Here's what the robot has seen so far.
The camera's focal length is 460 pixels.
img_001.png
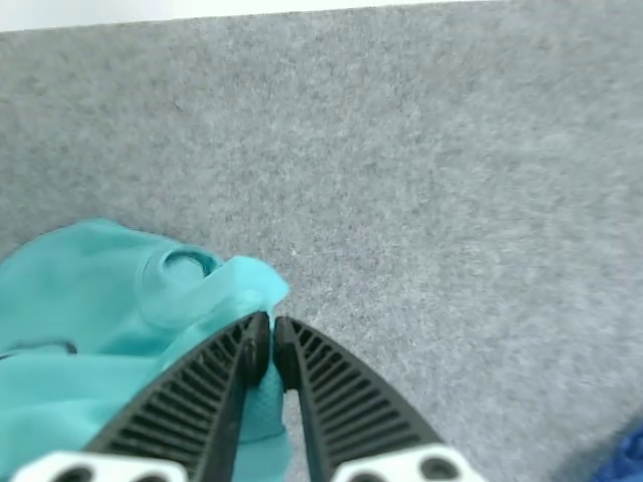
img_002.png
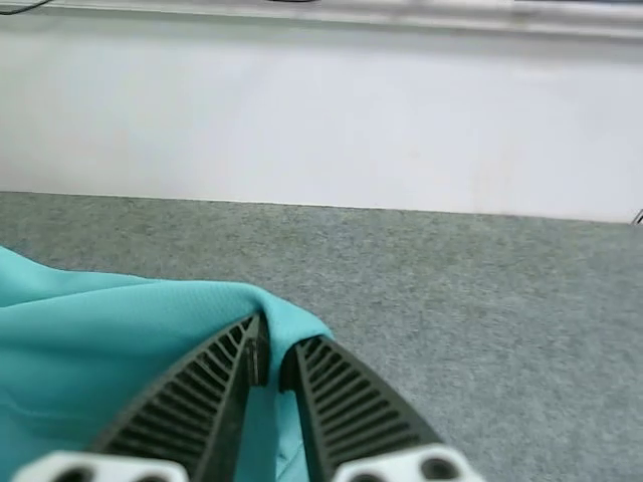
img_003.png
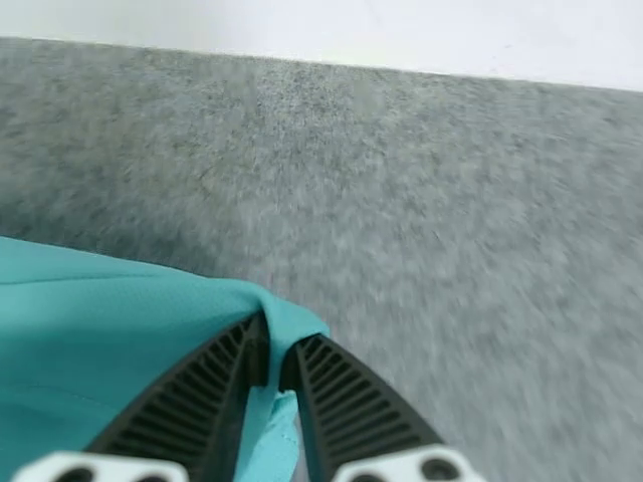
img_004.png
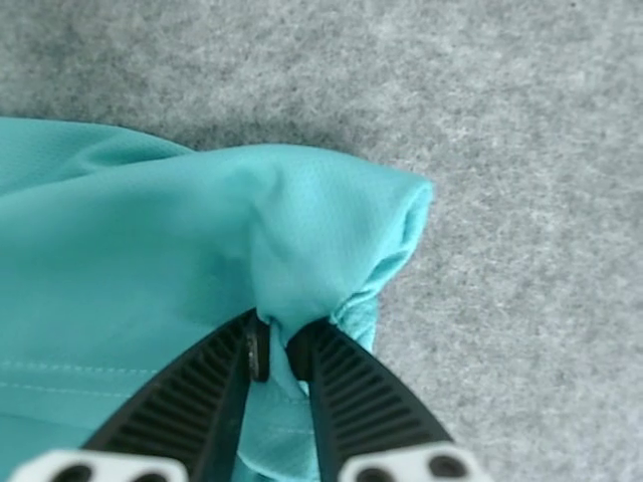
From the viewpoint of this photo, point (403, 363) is 12.8cm away.
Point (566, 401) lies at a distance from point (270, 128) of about 11.2cm.
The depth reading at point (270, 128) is 12.9cm.
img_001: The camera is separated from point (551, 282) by 32.5cm.
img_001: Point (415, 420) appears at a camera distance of 8.5cm.
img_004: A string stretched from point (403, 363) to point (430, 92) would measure 7.6cm.
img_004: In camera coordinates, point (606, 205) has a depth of 12.7cm.
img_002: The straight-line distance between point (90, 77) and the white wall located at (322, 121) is 26.0cm.
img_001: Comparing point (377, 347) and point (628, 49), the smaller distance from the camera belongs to point (377, 347).
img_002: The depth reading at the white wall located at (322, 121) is 53.3cm.
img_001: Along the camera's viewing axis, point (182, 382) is 9.7cm out.
